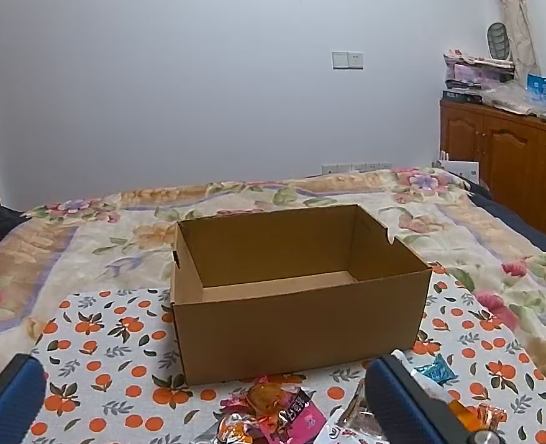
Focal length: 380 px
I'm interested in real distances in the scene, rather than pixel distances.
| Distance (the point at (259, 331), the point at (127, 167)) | 167 centimetres |
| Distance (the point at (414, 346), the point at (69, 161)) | 185 centimetres |
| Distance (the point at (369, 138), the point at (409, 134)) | 26 centimetres |
